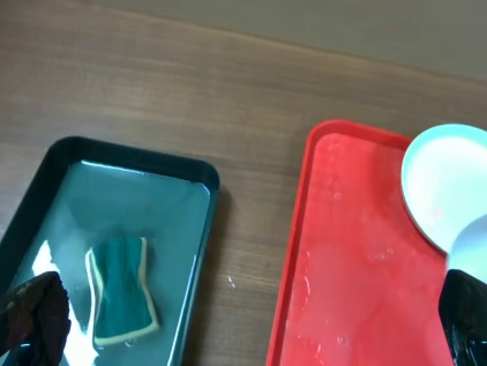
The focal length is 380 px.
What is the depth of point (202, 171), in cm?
41.7
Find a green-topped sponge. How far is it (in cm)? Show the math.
Pixel: (117, 258)
Opposite edges: (112, 239), (127, 340)
Apparent span = sqrt((127 - 112)**2 + (340 - 239)**2) = 102 px
Actual span ~ 9.1 cm
Distance = focal length * actual span / apparent span = 380 * 9.1 / 102 = 33.9 cm
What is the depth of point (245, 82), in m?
0.531
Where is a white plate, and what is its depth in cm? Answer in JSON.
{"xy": [470, 179], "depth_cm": 48.5}
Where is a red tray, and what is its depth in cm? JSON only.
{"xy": [362, 275], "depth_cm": 40.4}
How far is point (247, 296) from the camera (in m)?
0.381
